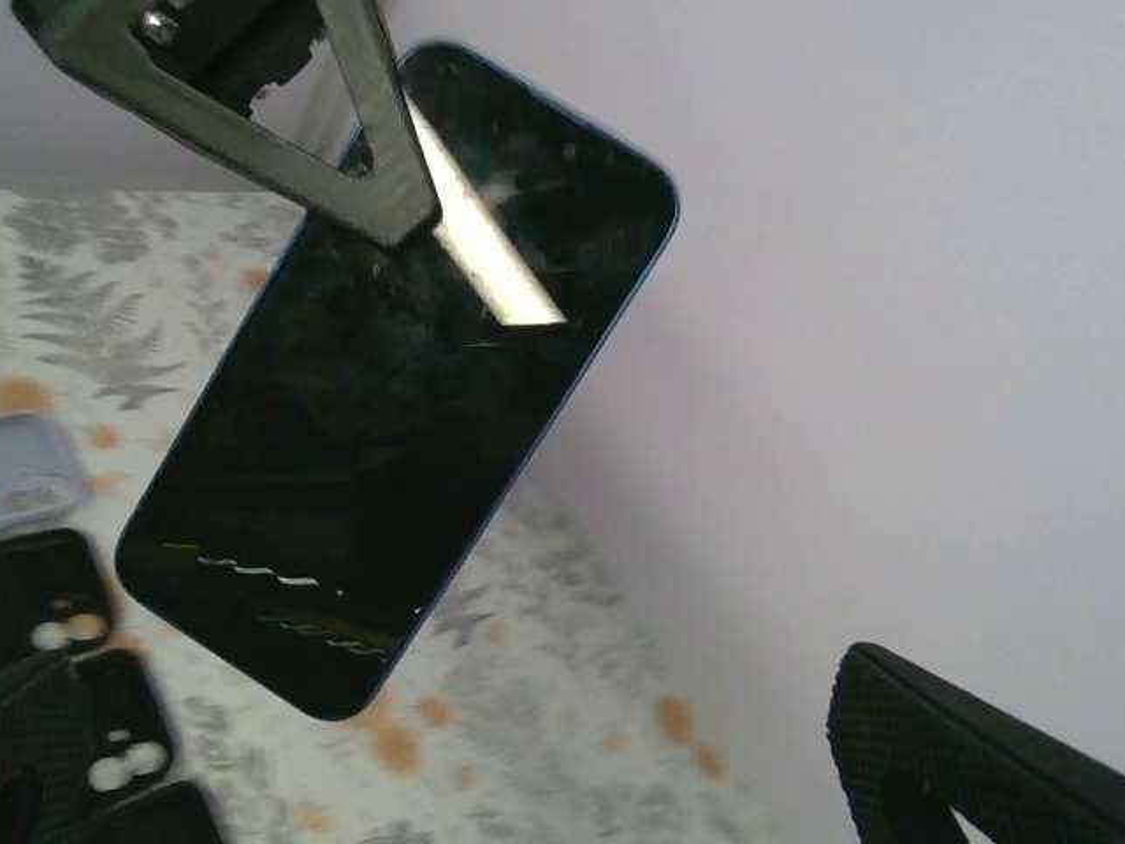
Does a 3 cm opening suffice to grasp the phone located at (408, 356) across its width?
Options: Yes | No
No

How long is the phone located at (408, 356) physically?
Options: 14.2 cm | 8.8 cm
14.2 cm

